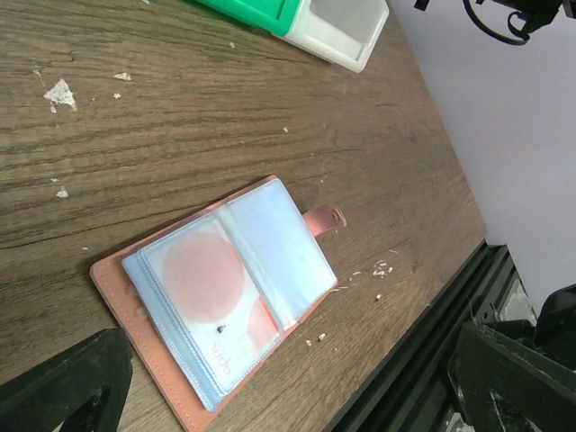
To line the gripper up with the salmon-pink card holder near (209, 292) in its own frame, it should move 4.9 centimeters left and 5.4 centimeters down.
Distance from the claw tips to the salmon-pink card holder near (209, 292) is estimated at 12.1 centimeters.
